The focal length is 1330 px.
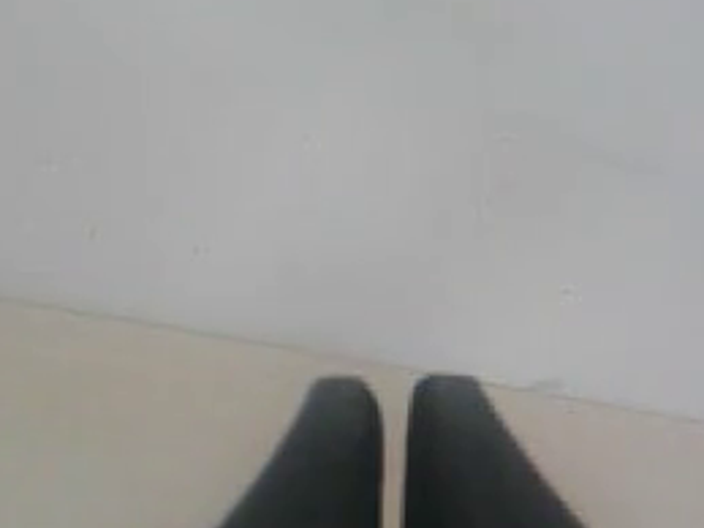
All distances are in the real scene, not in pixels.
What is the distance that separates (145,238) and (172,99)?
7.9 centimetres

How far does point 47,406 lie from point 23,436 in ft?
0.10

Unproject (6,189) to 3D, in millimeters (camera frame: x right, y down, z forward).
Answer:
(-170, -37, 666)

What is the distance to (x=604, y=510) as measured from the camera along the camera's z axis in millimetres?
705

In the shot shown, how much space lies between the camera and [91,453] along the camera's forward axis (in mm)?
614

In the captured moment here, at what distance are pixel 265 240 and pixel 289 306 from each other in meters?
0.04

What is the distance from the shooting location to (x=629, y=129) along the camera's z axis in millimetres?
705

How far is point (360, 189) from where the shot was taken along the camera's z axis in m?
0.70

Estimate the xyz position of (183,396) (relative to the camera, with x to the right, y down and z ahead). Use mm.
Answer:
(-84, 65, 677)

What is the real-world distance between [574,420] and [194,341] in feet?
0.74

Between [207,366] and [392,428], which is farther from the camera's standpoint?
[207,366]

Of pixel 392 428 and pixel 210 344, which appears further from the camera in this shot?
pixel 210 344

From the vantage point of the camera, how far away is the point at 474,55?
0.67 meters

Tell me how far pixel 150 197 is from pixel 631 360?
0.987 ft

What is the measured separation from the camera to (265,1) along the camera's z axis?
0.64 m

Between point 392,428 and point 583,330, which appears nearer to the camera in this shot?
point 392,428

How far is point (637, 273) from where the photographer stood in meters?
0.76

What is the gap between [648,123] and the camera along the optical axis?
706 millimetres

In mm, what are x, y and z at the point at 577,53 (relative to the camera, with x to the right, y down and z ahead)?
(116, -108, 677)

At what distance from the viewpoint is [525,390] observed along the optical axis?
31.00 inches

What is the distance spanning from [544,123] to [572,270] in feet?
0.31
